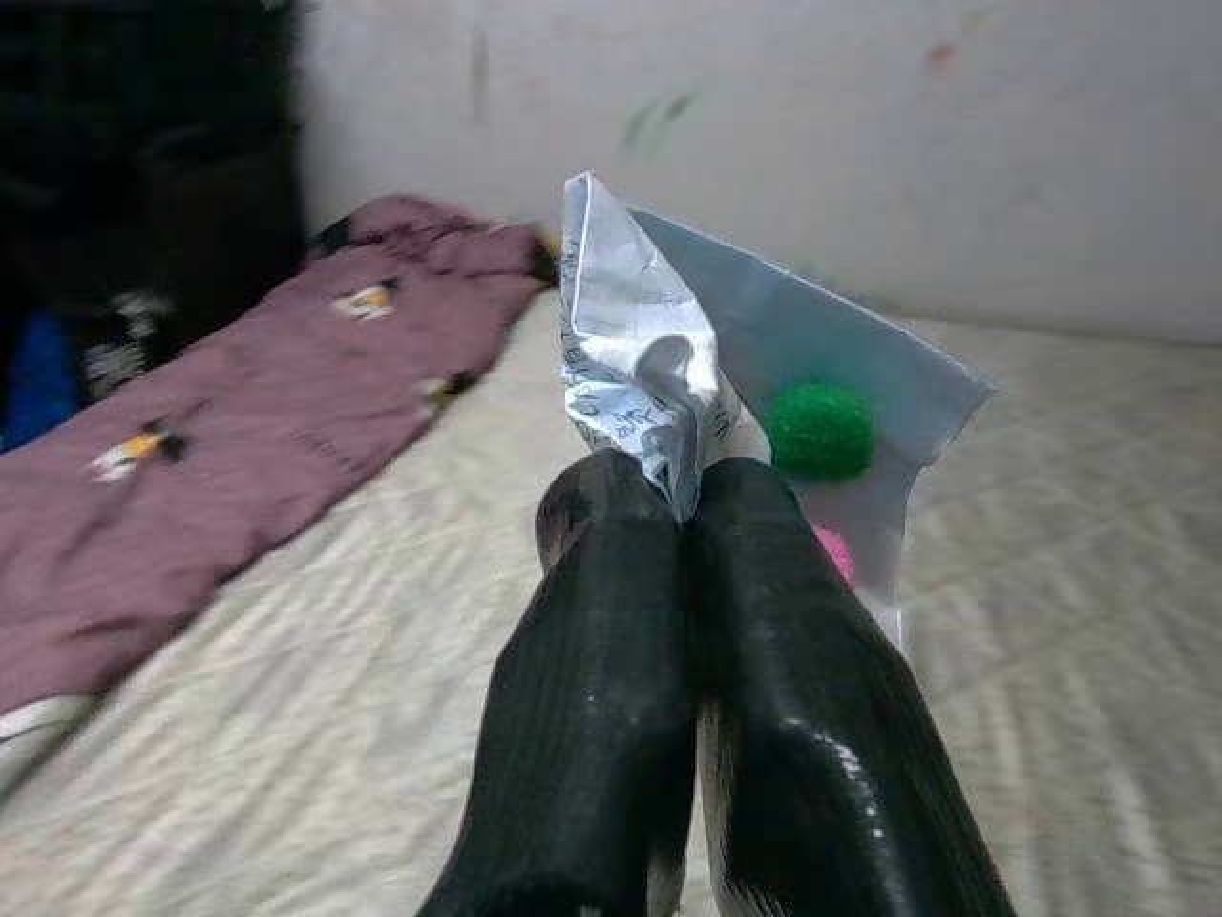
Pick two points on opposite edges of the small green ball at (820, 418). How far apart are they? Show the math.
Actual size ≈ 1.8 cm
Endpoints: (820, 383), (820, 482)
Size in the image = 482 − 383 = 99 px
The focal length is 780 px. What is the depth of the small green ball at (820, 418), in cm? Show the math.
Depth = focal length × actual size ÷ size in the image = 780 × 1.8 ÷ 99 = 14.2 cm
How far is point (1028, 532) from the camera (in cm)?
75.4
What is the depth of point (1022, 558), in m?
0.716
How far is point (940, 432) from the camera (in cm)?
13.9
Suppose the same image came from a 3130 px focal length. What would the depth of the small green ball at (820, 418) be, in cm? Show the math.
Depth = focal length × actual size ÷ size in the image = 3130 × 1.8 ÷ 99 = 56.9 cm
